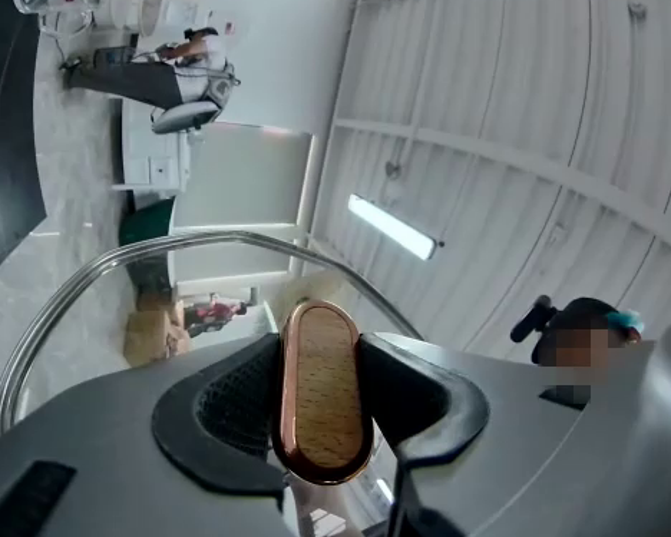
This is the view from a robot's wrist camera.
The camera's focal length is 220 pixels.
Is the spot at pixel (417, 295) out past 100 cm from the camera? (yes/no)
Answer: Yes.
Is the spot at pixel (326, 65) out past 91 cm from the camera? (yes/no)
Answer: Yes.
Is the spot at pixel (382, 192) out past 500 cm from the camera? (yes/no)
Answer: No.
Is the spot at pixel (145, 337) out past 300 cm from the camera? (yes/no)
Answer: No.
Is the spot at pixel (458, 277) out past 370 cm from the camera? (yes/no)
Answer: No.
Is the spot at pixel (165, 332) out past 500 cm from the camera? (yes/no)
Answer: No.
